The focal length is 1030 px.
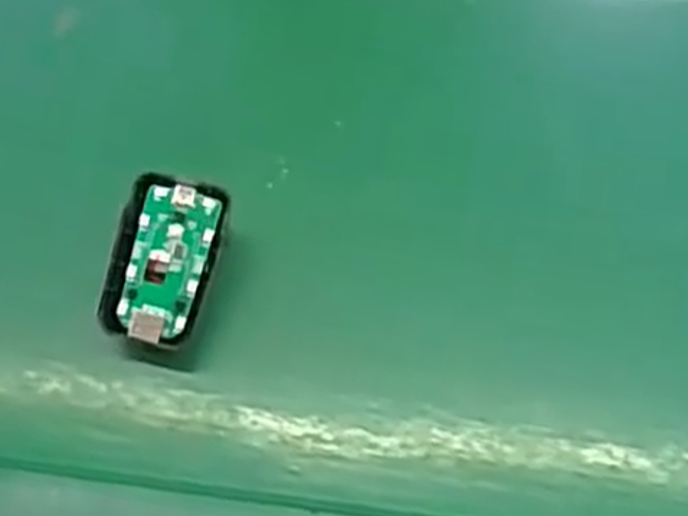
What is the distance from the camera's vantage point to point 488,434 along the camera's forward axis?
1.406ft

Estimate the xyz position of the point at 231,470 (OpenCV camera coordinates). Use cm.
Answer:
(-4.5, 8.3, 42.3)

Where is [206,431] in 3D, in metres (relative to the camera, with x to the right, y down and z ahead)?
(-0.056, 0.069, 0.429)

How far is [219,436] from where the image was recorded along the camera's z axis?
42.8 centimetres

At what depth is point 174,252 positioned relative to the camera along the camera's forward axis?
1.422 feet

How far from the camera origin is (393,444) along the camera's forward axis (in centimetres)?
42.9

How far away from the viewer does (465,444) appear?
42.7 centimetres

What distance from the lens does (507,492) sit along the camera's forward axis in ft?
1.370

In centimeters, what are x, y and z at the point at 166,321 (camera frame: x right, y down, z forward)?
(-7.3, 2.5, 43.0)

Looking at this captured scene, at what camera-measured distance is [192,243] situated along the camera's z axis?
43.4 centimetres

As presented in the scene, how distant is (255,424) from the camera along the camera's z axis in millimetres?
430

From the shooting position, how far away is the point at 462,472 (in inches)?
16.62
